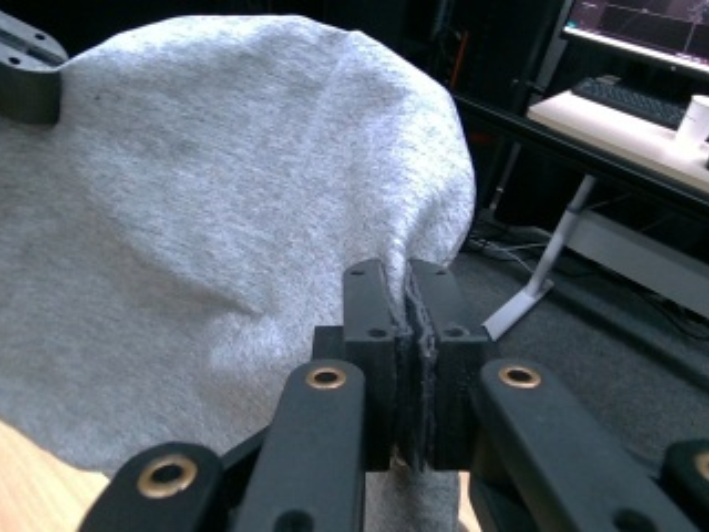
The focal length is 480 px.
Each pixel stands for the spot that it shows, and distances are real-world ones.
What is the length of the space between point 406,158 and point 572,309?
175.0 centimetres

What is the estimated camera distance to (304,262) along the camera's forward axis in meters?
0.15

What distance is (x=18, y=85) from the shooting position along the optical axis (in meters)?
0.15

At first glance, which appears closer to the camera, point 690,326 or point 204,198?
point 204,198

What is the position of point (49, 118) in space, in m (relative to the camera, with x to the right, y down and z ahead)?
(-0.102, -0.049, 0.159)

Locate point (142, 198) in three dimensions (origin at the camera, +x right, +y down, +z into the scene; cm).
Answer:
(-7.4, -2.4, 16.7)

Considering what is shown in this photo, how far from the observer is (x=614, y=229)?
1445mm

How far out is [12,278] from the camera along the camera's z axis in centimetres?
17.8

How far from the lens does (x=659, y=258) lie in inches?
54.75

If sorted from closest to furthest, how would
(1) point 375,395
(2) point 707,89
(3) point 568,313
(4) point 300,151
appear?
(1) point 375,395, (4) point 300,151, (2) point 707,89, (3) point 568,313

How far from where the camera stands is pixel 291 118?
0.17m

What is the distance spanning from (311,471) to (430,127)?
0.11 metres

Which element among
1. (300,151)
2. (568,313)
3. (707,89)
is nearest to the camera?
(300,151)

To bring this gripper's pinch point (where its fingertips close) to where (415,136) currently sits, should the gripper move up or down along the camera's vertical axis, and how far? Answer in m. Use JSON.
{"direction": "up", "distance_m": 0.042}

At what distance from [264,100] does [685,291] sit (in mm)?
1575

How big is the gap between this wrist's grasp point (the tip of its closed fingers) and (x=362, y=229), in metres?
0.02

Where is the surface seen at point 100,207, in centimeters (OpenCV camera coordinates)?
(-8.9, -2.1, 16.8)

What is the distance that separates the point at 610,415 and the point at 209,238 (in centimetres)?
147.3

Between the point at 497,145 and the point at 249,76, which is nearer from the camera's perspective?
the point at 249,76

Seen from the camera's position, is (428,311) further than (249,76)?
No

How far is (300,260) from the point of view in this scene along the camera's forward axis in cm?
15.3

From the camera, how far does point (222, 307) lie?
0.17 m

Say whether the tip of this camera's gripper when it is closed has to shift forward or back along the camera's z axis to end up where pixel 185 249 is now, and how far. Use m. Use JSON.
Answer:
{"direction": "forward", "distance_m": 0.055}

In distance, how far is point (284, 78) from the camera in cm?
16.6

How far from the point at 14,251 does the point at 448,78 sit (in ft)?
5.97

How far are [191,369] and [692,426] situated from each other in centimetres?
161.9

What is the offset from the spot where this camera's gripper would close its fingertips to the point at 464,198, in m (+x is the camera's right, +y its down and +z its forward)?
(0.022, -0.026, 0.024)
